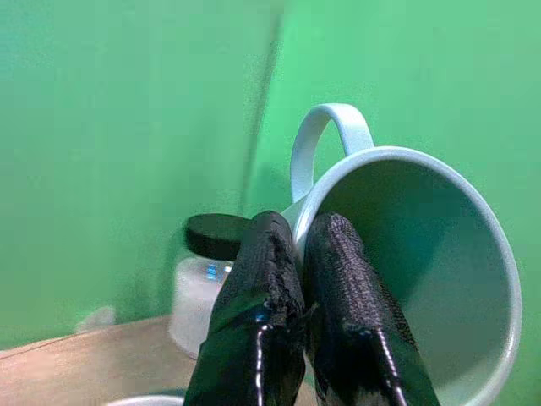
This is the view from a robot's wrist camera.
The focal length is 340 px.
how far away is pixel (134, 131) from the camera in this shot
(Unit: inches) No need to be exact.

15 inches

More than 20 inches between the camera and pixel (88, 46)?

No

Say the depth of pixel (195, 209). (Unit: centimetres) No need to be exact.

44 centimetres

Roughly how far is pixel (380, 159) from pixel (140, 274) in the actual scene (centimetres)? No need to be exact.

38 centimetres

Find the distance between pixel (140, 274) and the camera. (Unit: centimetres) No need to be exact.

41 centimetres

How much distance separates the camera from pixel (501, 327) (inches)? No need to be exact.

4 inches

